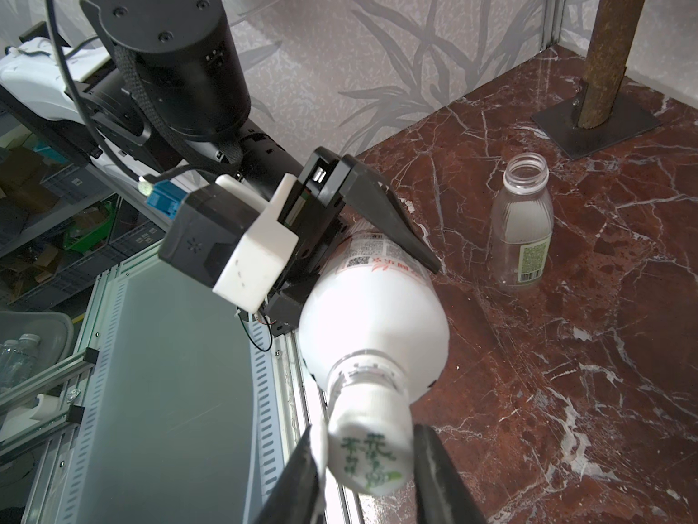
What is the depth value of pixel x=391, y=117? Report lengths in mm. 769 mm.
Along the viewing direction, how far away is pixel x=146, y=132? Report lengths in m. 0.246 m.
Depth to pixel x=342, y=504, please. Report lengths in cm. 38.0 cm.
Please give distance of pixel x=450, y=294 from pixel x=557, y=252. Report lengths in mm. 164 mm.
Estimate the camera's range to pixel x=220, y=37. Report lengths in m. 0.170 m.
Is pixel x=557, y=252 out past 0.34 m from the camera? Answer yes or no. Yes.
